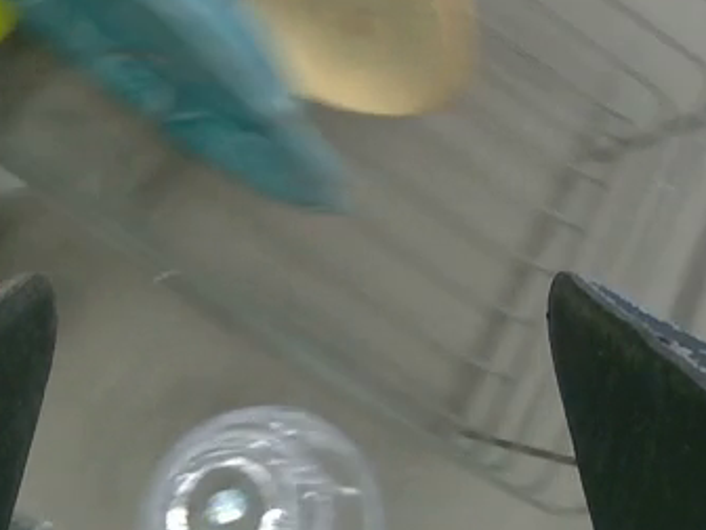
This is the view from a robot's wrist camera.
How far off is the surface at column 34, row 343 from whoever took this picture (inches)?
5.4 in.
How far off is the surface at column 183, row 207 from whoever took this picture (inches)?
15.6 in.
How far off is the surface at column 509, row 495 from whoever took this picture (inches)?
16.6 in.
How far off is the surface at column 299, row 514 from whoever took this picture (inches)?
15.2 in.
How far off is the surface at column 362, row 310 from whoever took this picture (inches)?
16.3 in.
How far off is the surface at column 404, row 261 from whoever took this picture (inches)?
16.8 in.
